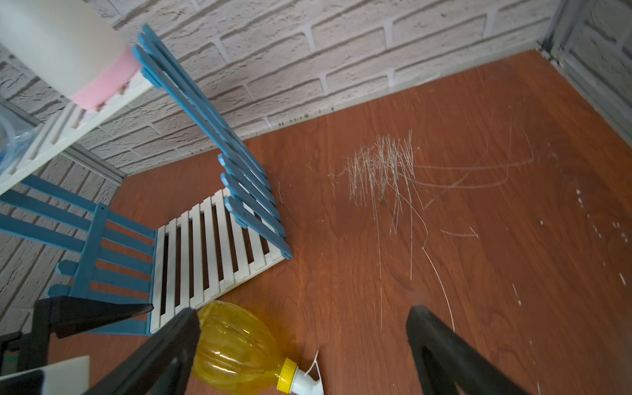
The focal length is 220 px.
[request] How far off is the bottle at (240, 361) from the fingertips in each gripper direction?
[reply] 7.9 cm to the left, then 20.0 cm down, then 9.2 cm forward
